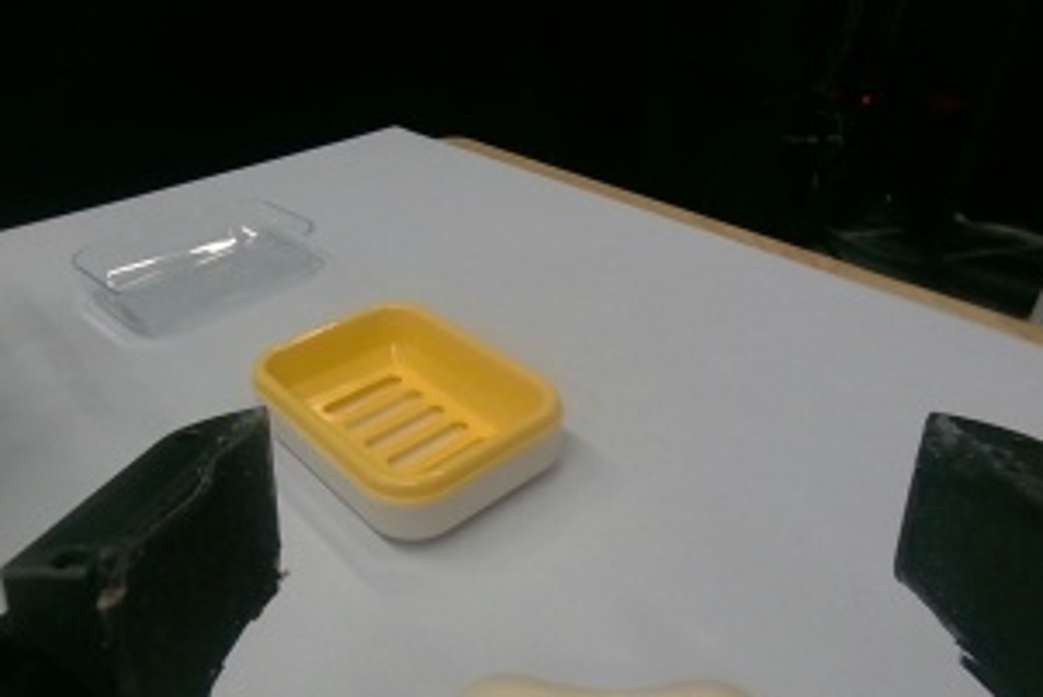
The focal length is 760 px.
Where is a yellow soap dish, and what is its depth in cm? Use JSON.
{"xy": [410, 414], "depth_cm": 35.1}
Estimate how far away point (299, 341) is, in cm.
35.5
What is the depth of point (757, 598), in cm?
27.3
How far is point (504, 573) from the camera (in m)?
0.285
